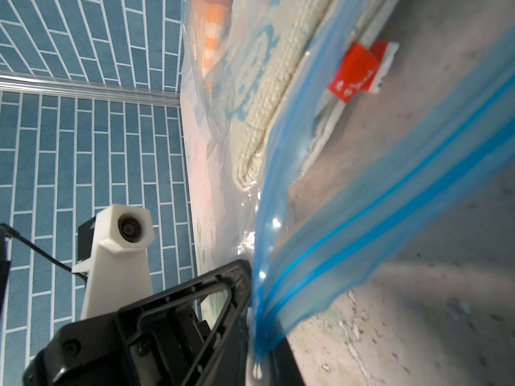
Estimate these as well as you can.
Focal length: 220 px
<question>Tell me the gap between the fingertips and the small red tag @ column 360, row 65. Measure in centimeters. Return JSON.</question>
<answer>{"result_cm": 10.4}</answer>
